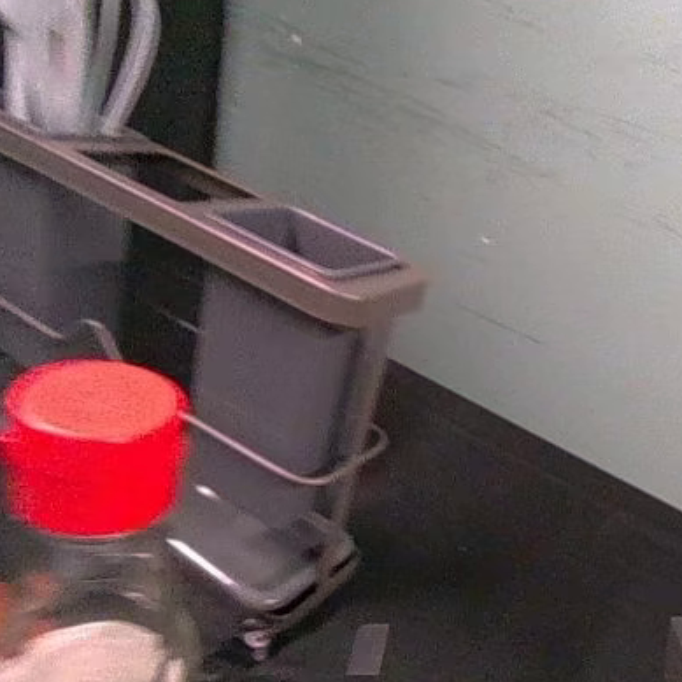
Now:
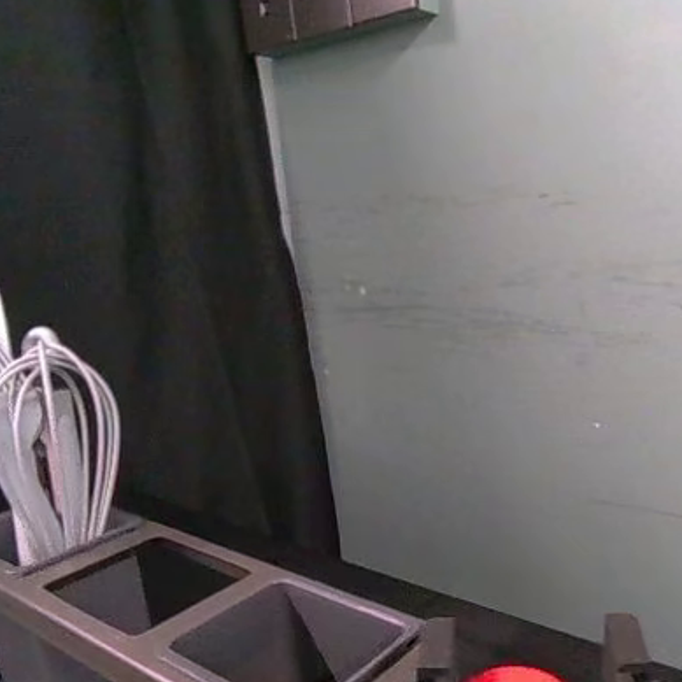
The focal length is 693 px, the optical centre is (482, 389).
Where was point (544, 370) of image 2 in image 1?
[454, 176]
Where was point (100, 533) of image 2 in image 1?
[110, 133]
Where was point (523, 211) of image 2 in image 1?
[484, 16]
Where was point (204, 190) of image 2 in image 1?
out of view
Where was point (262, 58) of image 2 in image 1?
out of view
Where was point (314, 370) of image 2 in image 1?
[220, 106]
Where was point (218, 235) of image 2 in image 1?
out of view
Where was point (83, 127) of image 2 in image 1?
out of view
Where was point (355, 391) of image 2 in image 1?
[259, 141]
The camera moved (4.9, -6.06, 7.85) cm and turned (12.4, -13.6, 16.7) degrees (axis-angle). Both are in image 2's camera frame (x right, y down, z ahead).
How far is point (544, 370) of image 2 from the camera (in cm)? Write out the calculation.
Match in image 1: (454, 176)
Lens distortion: small
Corrected for the turn = (454, 176) rotated by (-12.4, 13.6, -16.7) degrees = (579, 322)
Disparity in y = 322 - 370 = -48 px
Pixels from centre = 322 - 389 = -67 px
Depth = (focal length * move down - pixels from centre * move ahead) / disparity = (693 * (-6.06) - (-67) * 7.85) / (-48) = (-4199.58 - (-525.95)) / (-48) = -3673.63 / (-48) = 76.5 cm
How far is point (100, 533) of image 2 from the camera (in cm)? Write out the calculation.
Match in image 1: (110, 133)
Lens distortion: small
Corrected for the turn = (110, 133) rotated by (-12.4, 13.6, -16.7) degrees = (280, 386)
Disparity in x = 280 - 100 = 180 px
Pixels from centre = 280 - 482 = -202 px
Depth = (focal length * move right - pixels from centre * move ahead) / disparity = (693 * 4.9 - (-202) * 7.85) / 180 = (3395.7 - (-1585.7)) / 180 = 4981.4 / 180 = 27.7 cm
